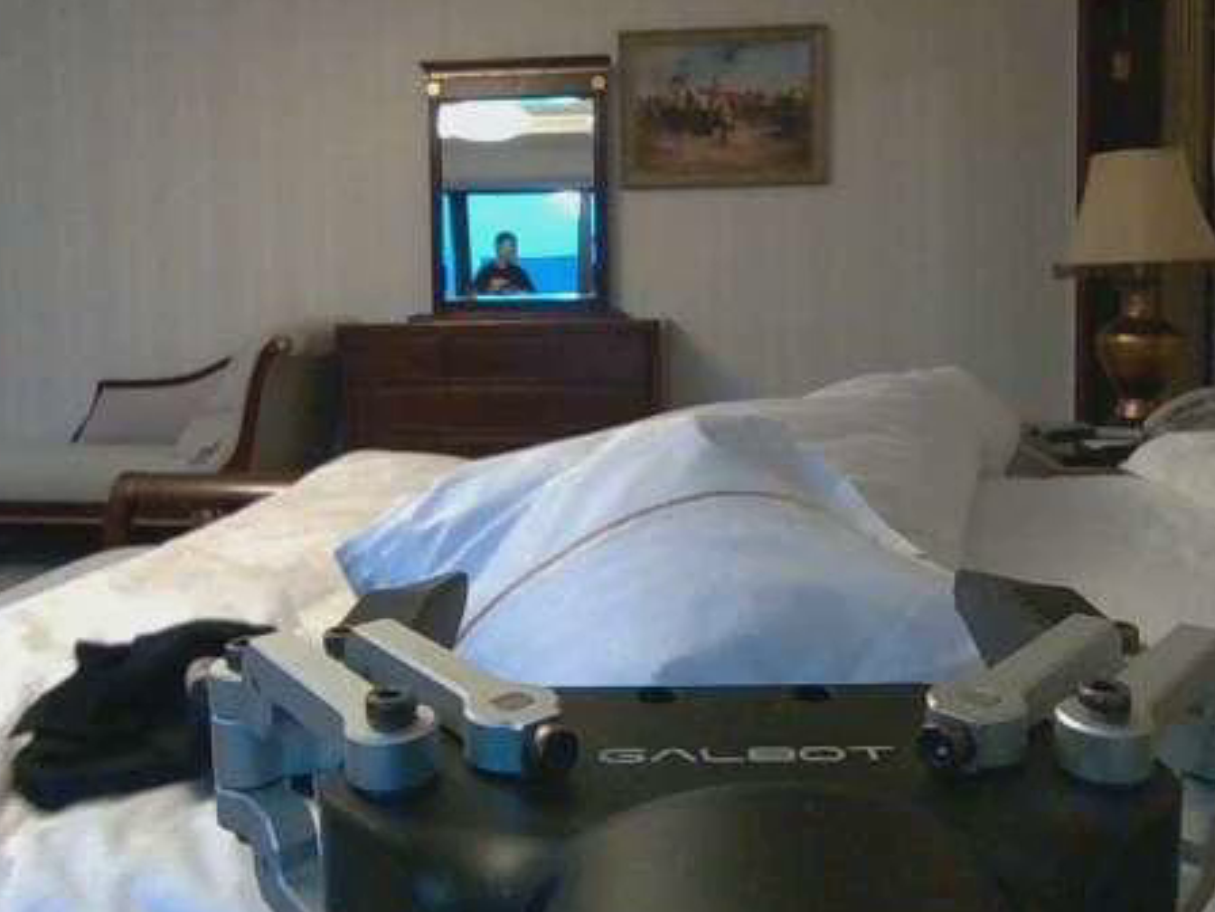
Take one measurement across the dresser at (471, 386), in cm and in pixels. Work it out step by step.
Real size: about 110.5 cm
Edge pixels: (343, 386), (663, 386)
Size in pixels = 663 - 343 = 320 px
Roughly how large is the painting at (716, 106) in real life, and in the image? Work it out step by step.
Real size: about 76.8 cm
Edge pixels: (619, 110), (825, 103)
Size in pixels = sqrt((825 - 619)^2 + (110 - 103)^2) = 206 px
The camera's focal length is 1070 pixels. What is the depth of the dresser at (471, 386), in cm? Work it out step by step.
Depth = focal length * real size / size in pixels = 1070 * 110.5 / 320 = 369.5 cm
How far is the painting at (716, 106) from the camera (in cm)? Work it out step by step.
Depth = focal length * real size / size in pixels = 1070 * 76.8 / 206 = 398.9 cm
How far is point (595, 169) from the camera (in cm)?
401.9
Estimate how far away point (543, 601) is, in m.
0.686
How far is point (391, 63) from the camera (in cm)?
408.2
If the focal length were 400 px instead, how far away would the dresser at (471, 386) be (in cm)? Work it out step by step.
Depth = focal length * real size / size in pixels = 400 * 110.5 / 320 = 138.1 cm
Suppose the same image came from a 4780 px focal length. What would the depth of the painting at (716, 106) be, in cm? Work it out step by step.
Depth = focal length * real size / size in pixels = 4780 * 76.8 / 206 = 1782.1 cm
